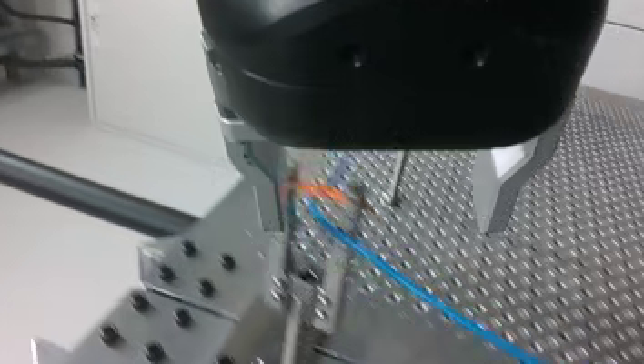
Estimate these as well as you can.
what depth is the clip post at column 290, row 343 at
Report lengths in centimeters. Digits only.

22.7

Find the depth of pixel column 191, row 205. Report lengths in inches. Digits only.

65.5

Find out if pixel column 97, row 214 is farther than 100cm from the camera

nope

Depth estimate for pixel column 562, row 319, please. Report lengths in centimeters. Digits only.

40.6

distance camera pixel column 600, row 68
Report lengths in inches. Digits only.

50.9

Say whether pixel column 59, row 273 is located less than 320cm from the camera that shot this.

yep

